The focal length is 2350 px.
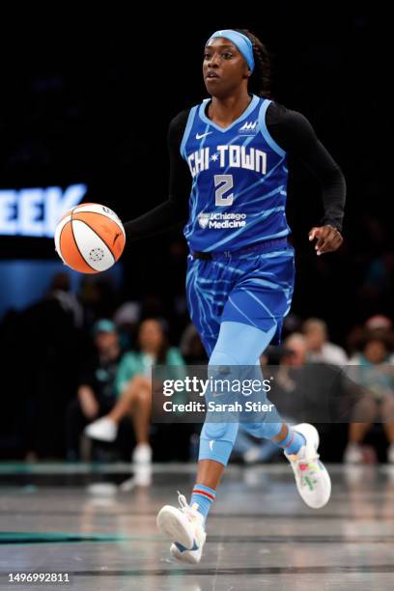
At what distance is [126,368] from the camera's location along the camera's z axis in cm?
2009

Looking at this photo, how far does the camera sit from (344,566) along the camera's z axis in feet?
28.2

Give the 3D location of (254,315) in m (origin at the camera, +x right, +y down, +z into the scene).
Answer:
(0.22, 0.07, 8.89)

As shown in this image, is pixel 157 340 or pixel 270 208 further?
pixel 157 340

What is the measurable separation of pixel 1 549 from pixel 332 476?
882cm

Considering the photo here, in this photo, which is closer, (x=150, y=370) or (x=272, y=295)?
(x=272, y=295)

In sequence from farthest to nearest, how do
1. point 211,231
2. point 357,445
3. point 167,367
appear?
point 357,445, point 167,367, point 211,231

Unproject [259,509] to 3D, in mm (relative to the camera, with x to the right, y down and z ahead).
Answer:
(353, 1213, 13352)

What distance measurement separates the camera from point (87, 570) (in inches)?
326

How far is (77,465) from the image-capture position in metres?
20.2

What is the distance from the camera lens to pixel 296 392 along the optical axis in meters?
19.6

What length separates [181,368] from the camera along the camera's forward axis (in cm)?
1515

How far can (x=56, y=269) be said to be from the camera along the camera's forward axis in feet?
90.1

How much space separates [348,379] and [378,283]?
4.23m

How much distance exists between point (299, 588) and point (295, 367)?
12007 millimetres

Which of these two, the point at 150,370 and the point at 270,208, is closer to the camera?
the point at 270,208

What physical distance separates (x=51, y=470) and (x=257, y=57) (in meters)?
10.5

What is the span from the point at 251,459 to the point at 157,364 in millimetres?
1874

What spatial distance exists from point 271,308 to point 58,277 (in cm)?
1336

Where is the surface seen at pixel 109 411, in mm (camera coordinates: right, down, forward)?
(-758, 1010, 20422)

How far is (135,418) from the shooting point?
2000cm

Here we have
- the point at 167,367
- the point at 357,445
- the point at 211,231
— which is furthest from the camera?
the point at 357,445

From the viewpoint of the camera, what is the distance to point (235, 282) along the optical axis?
9070mm
